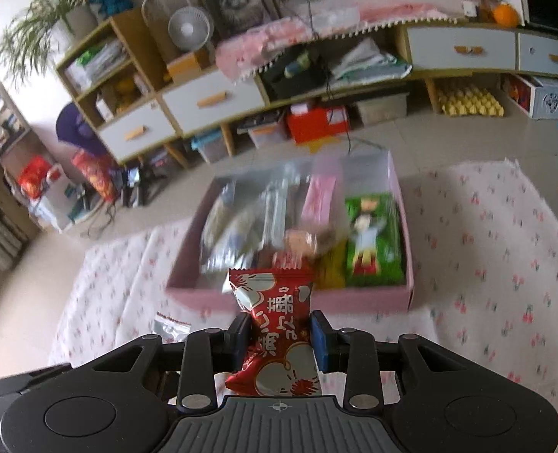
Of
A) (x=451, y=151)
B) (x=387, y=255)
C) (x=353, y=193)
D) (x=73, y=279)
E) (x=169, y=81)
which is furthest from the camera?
(x=73, y=279)

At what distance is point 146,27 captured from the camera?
873mm

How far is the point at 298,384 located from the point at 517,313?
228mm

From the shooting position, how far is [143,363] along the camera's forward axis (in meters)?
0.067

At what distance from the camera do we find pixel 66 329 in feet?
1.235

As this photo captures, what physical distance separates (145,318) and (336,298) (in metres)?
0.254

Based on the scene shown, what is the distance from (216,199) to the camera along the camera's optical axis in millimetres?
396

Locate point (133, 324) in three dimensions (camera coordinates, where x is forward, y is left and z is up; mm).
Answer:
(335, 197, -130)

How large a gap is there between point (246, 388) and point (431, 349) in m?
0.079

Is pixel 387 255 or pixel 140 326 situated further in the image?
pixel 140 326

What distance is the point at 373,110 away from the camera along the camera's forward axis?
991 mm

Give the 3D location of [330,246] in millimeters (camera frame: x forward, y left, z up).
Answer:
(257, -47, -18)

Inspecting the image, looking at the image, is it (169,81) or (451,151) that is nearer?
(451,151)

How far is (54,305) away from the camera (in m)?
1.064

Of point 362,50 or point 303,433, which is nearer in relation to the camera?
point 303,433

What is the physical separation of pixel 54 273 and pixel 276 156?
1402 millimetres

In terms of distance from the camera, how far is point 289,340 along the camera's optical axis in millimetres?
123

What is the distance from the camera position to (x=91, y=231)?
1.301 m

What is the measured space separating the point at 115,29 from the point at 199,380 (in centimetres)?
116.9

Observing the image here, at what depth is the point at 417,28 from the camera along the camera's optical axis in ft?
2.283

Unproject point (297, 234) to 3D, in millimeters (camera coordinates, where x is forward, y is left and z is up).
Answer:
(273, -17, -7)

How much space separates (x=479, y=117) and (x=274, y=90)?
817mm

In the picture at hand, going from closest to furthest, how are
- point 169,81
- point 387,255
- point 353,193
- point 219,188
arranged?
1. point 387,255
2. point 353,193
3. point 219,188
4. point 169,81
